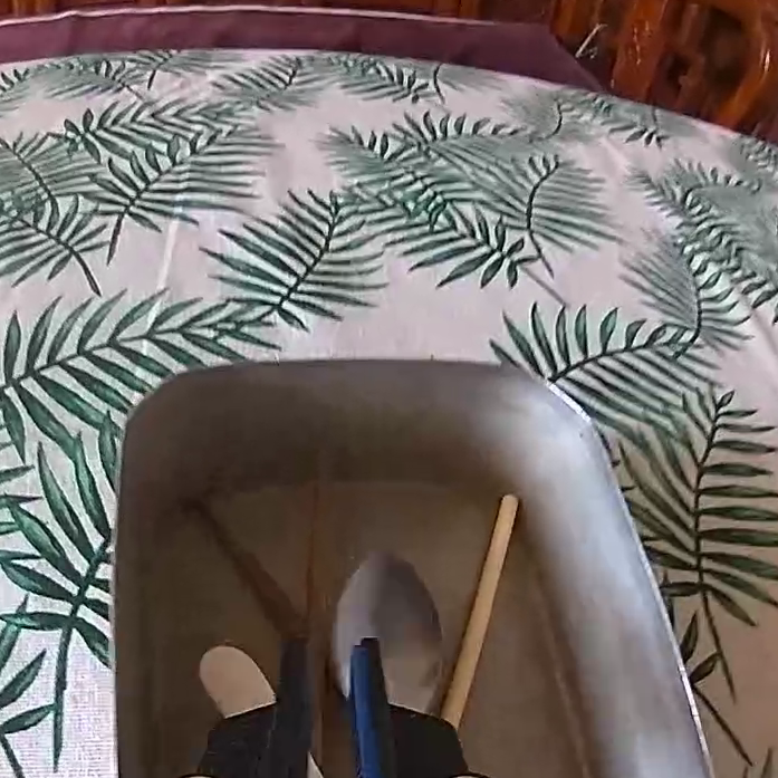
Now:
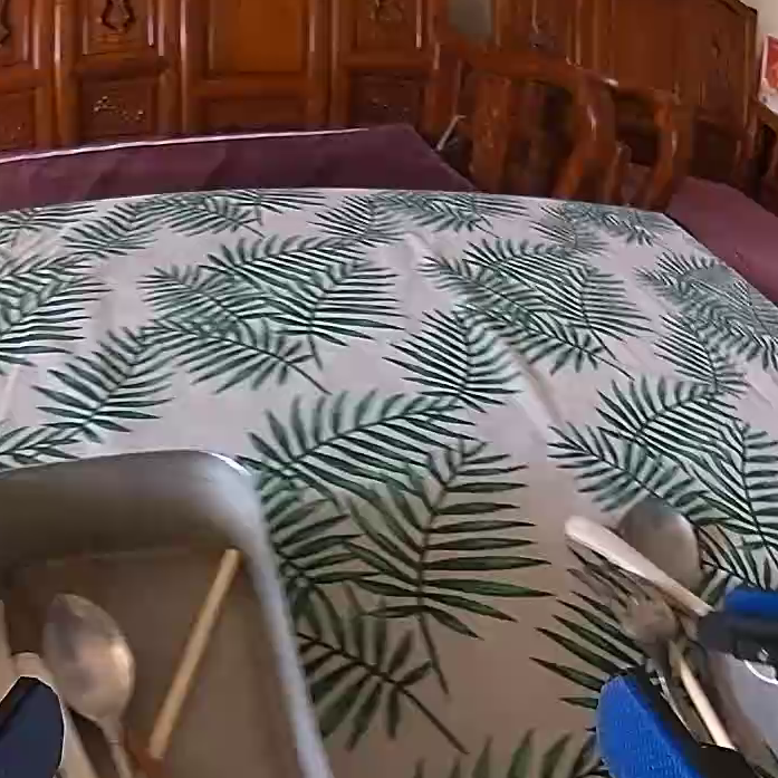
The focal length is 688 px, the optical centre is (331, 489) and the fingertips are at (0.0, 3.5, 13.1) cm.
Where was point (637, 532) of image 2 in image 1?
out of view
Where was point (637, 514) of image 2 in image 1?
out of view
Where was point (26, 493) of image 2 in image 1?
[263, 393]
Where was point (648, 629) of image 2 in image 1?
out of view
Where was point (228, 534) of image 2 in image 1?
[515, 473]
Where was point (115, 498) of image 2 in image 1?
[386, 412]
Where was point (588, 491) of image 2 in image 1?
out of view
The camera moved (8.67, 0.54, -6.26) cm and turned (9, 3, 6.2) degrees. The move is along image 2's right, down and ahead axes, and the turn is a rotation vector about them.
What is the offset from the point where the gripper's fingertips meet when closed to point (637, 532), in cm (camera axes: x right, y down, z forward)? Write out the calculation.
Match in image 1: out of view, so can't triangulate
Depth by eye ≈ 29.8 cm
Right of the camera ≈ 14.3 cm
Down from the camera ≈ 2.0 cm
Offset = (right, down, depth) − fingertips = (14.3, 2.0, 29.8) − (0.0, 3.5, 13.1) = (14.3, -1.5, 16.7) cm
Between the fingers? no
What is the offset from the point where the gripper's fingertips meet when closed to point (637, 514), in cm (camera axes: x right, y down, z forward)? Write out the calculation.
Match in image 1: out of view, so can't triangulate
Depth by eye ≈ 30.4 cm
Right of the camera ≈ 14.5 cm
Down from the camera ≈ 1.1 cm
Offset = (right, down, depth) − fingertips = (14.5, 1.1, 30.4) − (0.0, 3.5, 13.1) = (14.5, -2.4, 17.3) cm
Between the fingers? no
